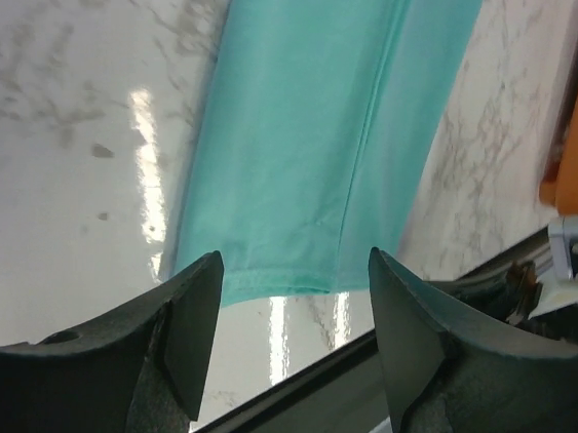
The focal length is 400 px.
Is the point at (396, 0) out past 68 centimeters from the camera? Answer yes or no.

no

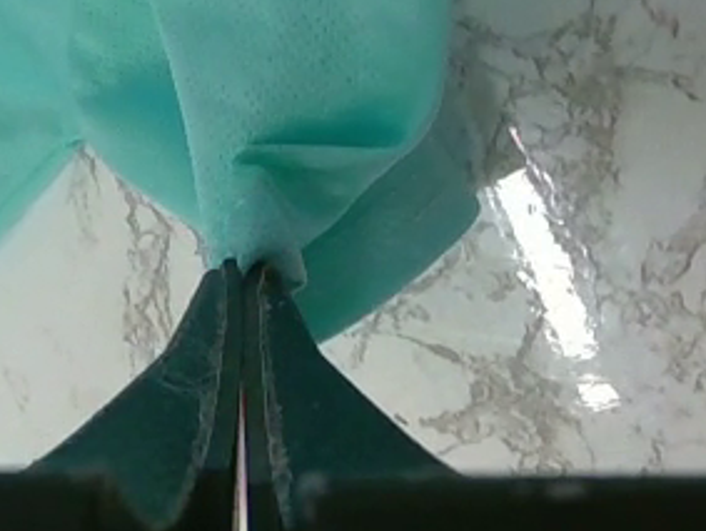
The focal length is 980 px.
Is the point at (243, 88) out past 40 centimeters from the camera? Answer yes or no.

no

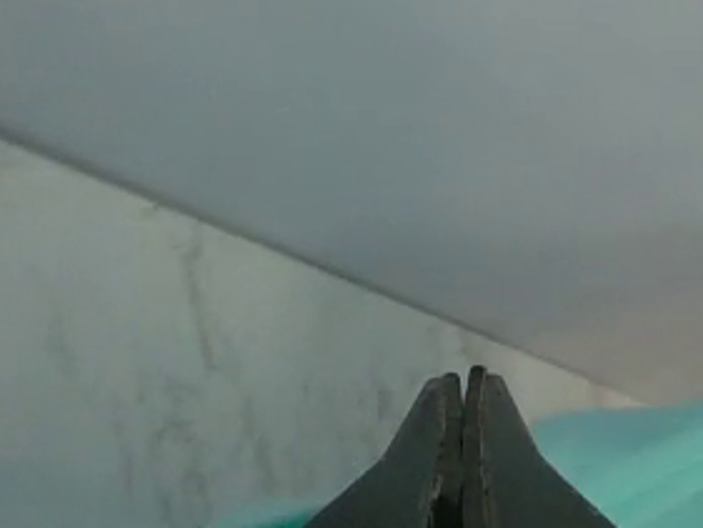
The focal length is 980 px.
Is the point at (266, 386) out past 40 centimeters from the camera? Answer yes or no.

yes

